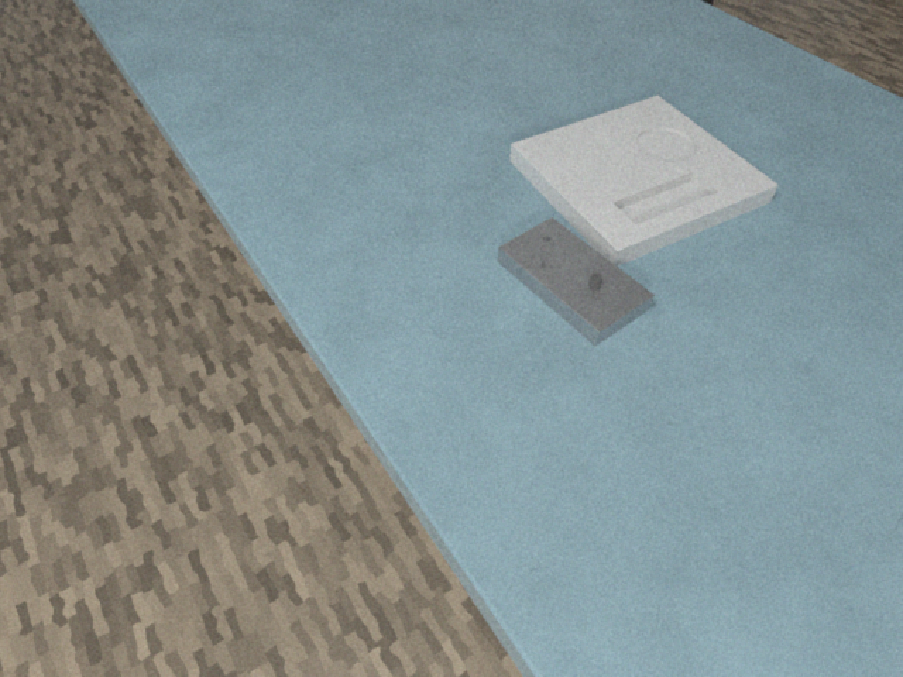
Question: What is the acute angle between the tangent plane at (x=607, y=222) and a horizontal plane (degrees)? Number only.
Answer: 0

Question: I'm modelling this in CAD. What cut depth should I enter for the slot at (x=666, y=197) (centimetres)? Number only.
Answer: 0.9

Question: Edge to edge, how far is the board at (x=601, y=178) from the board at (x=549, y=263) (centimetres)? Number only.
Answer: 0.9

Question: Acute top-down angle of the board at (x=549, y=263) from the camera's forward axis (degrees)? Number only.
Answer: 37

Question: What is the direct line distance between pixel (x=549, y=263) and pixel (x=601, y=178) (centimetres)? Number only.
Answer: 9.7

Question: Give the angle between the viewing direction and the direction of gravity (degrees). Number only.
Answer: 38

